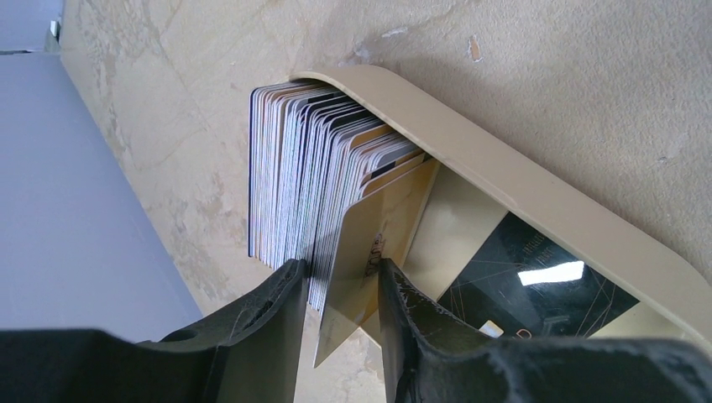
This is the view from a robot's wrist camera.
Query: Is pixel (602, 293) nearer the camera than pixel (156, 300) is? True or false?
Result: True.
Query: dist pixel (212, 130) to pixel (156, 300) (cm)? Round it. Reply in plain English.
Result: Estimated: 30 centimeters.
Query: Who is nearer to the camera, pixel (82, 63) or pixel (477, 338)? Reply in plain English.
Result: pixel (477, 338)
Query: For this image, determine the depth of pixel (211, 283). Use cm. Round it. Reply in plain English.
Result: Around 38 centimeters.
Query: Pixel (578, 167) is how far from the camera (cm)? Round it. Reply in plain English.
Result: Roughly 13 centimeters.
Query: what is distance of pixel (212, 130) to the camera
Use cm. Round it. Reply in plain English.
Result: It's roughly 27 centimeters from the lens.
